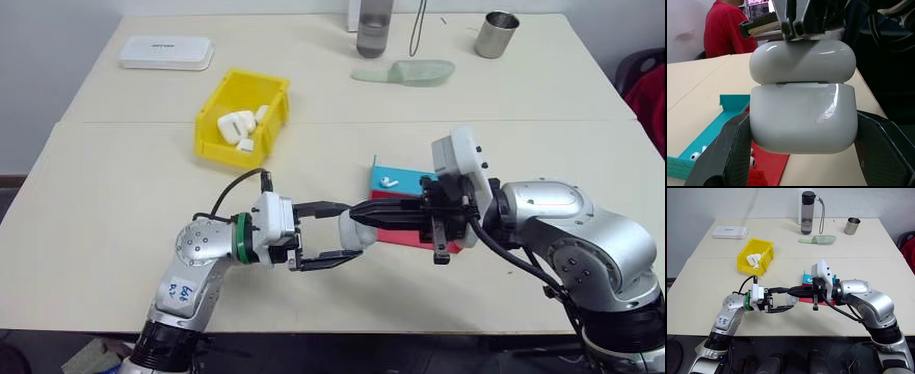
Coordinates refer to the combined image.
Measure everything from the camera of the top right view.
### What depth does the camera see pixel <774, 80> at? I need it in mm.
around 90 mm

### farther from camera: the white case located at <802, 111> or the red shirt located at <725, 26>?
the red shirt

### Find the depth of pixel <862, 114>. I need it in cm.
around 8.7 cm

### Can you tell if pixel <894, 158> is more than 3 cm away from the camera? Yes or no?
yes

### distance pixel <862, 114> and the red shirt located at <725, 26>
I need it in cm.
around 96.7 cm

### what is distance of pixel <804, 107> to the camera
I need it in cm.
around 8.5 cm

